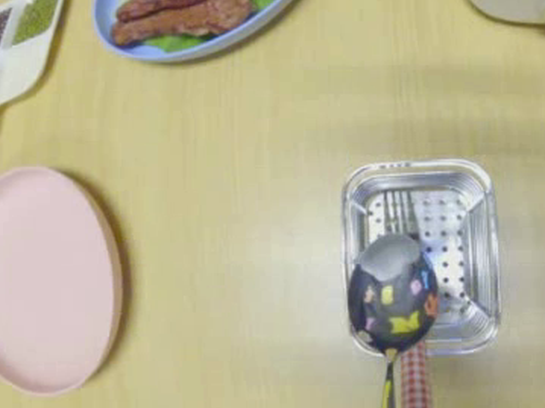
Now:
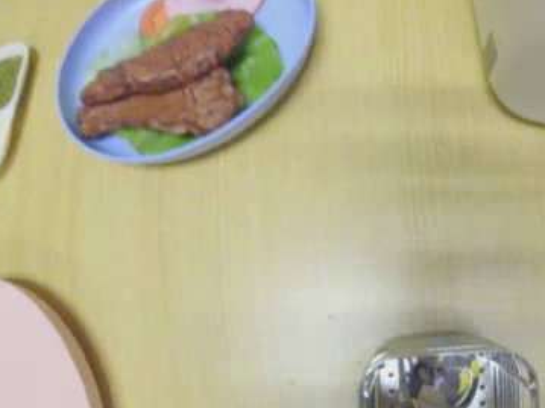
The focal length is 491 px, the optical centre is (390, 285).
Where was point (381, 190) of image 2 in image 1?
[373, 76]
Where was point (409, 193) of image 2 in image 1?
[396, 78]
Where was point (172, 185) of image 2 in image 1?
[193, 79]
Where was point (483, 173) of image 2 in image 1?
[460, 62]
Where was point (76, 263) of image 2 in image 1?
[106, 152]
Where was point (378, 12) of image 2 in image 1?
out of view
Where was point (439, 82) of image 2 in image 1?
out of view
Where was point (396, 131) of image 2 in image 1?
[386, 31]
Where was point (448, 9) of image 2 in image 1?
out of view
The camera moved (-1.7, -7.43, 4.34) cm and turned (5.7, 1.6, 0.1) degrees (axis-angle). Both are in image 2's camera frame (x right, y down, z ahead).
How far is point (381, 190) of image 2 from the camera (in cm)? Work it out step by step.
Same point in image 1: (373, 76)
Lens distortion: too large to triangulate
Depth by eye ≈ 30.3 cm
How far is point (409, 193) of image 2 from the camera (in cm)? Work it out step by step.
Same point in image 1: (396, 78)
Lens distortion: too large to triangulate
Depth by eye ≈ 30.2 cm
